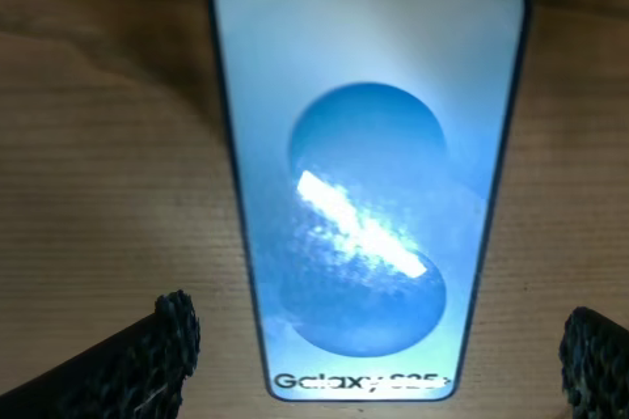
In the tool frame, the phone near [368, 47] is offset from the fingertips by zero centimetres left, six centimetres up and three centimetres forward.
